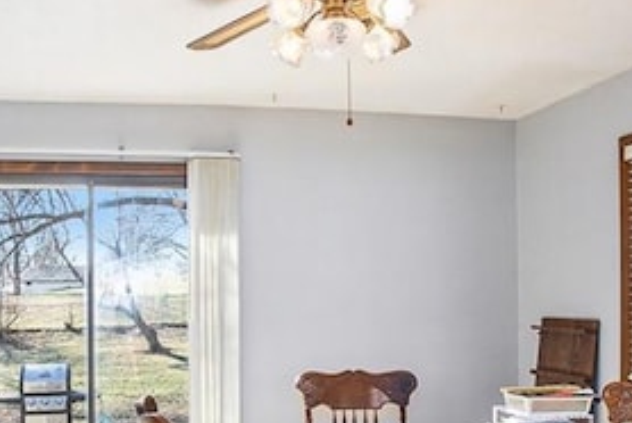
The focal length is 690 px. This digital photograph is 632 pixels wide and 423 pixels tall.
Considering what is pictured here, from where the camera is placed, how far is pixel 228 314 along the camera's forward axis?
3.87 m

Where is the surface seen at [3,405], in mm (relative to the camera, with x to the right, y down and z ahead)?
(-1803, 1116, 3695)

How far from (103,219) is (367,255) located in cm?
159

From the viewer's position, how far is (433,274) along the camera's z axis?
4.38 meters

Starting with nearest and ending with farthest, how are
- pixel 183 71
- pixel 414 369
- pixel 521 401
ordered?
pixel 521 401, pixel 183 71, pixel 414 369

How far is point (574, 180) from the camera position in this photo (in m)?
4.10

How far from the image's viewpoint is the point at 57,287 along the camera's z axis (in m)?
3.83

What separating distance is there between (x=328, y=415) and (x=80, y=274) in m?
1.66

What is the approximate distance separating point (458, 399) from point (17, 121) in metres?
3.10

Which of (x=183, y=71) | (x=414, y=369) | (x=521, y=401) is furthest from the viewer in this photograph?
(x=414, y=369)

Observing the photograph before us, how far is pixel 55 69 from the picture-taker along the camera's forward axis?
336 centimetres

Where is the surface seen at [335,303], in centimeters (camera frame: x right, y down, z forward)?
(10, 57, 418)

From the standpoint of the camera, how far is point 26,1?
8.55ft

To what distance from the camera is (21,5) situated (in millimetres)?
2643

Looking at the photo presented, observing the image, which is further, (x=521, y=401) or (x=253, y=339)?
(x=253, y=339)

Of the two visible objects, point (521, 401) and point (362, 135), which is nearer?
point (521, 401)

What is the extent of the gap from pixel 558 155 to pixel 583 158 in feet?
0.73

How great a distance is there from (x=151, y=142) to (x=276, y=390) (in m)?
1.62

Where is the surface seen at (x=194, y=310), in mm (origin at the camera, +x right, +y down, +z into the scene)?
(-692, 562, 3814)

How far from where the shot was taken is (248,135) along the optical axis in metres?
4.16

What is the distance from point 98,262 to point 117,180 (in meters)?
0.49

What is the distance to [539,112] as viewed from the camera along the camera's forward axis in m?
4.46

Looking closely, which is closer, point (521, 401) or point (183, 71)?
point (521, 401)
